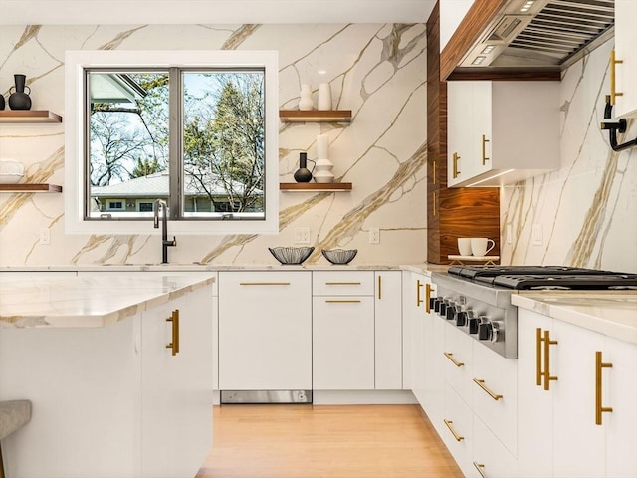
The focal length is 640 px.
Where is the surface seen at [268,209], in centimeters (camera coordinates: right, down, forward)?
(-36, -21, 455)

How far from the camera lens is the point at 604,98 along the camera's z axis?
2.55 metres

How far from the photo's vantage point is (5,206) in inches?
179

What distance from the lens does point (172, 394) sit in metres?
2.01

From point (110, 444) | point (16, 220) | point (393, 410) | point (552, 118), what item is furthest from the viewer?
point (16, 220)

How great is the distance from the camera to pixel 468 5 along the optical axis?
253 centimetres

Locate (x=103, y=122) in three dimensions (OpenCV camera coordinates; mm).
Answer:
(-1587, -854, 4691)

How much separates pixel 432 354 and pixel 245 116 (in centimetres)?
235

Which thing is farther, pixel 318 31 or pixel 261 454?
pixel 318 31

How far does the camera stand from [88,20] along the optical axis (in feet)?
14.7

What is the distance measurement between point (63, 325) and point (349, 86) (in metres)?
3.55

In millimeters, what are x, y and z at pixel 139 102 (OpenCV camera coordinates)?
(-1319, -1011, 4703)

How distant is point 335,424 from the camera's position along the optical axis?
356cm

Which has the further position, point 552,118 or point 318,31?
point 318,31

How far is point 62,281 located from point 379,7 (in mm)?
2834

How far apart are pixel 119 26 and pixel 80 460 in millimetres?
3754

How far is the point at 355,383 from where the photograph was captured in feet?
13.0

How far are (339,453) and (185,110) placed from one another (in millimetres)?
2778

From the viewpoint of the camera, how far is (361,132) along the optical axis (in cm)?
453

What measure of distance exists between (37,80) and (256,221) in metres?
1.87

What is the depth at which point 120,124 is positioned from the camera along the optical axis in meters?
4.70

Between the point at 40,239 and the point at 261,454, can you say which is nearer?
the point at 261,454

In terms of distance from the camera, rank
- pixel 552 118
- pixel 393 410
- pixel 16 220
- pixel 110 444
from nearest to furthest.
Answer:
1. pixel 110 444
2. pixel 552 118
3. pixel 393 410
4. pixel 16 220
